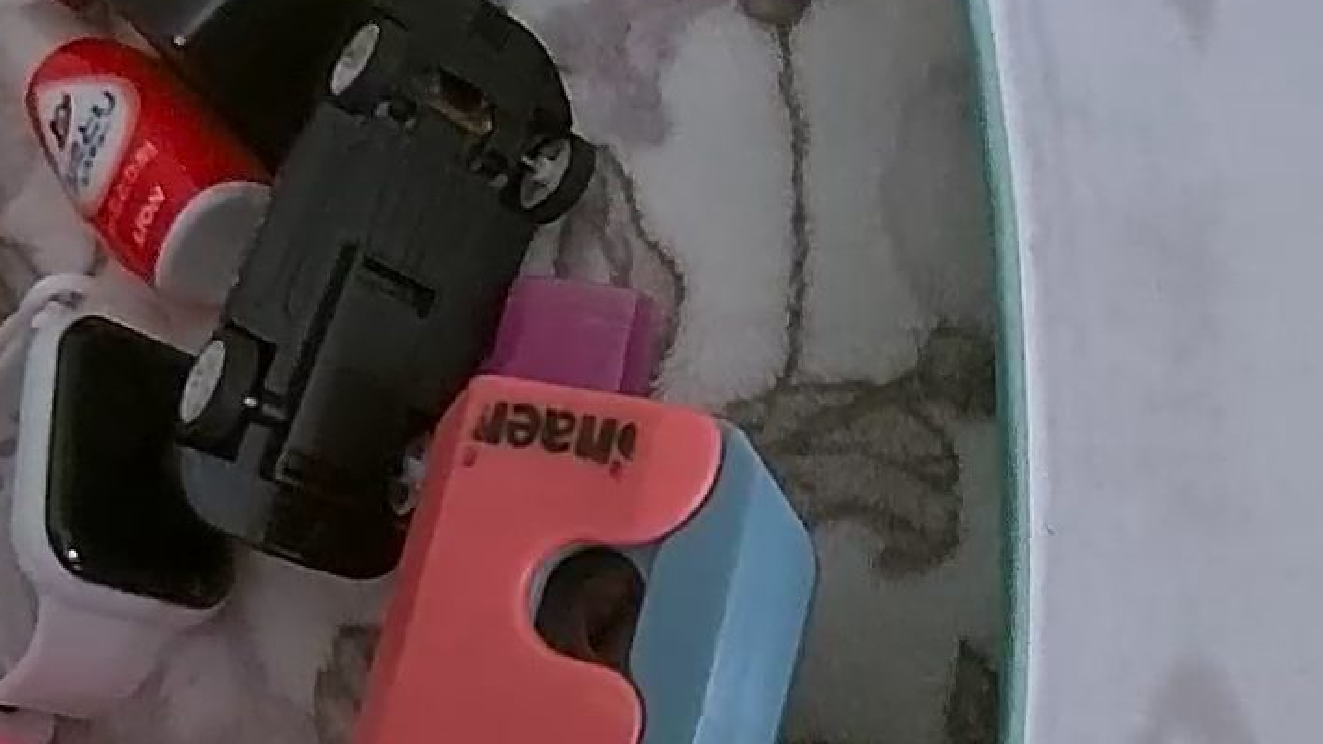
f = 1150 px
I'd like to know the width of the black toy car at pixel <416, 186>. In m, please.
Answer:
Best guess: 0.031 metres.
